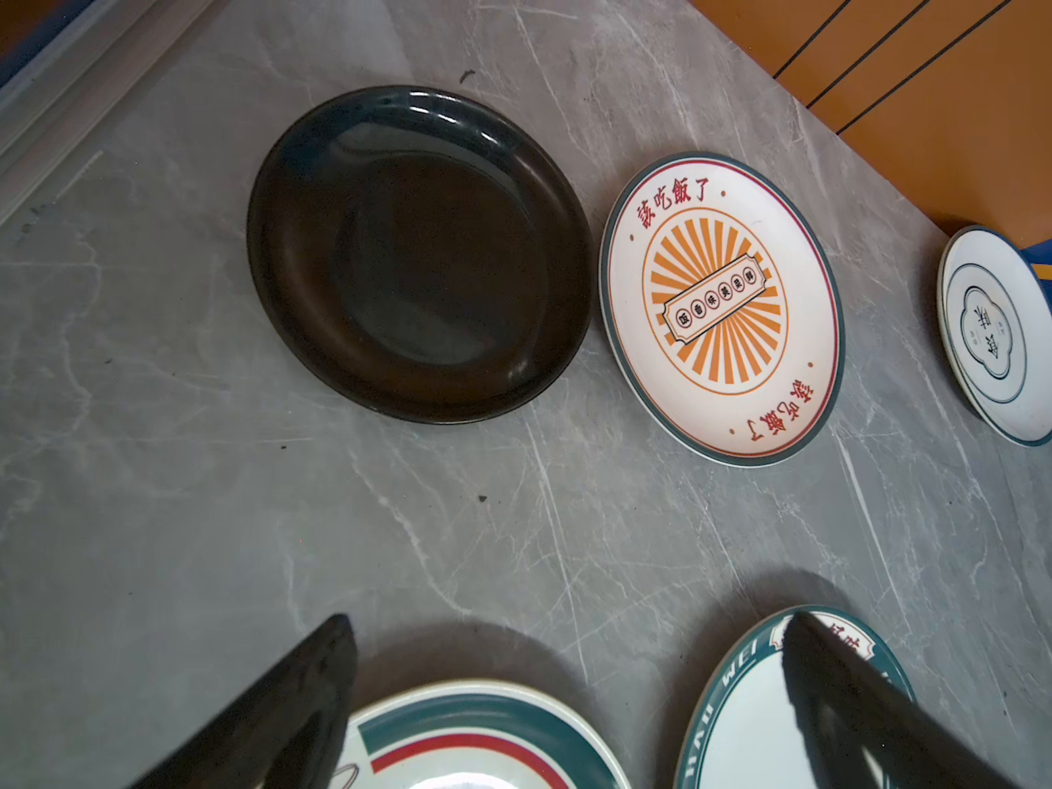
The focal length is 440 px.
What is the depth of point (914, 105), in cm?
34.0
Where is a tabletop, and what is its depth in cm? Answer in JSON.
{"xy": [161, 478], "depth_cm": 16.4}
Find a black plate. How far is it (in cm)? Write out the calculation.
Location: (421, 252)
Endpoints: (249, 257), (589, 251)
Apparent size = sqrt((589 - 249)^2 + (257 - 251)^2) = 340 px
Physical size: about 14.7 cm
Distance = focal length * physical size / apparent size = 440 * 14.7 / 340 = 19.0 cm
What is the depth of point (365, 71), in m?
0.22
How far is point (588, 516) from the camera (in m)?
0.22
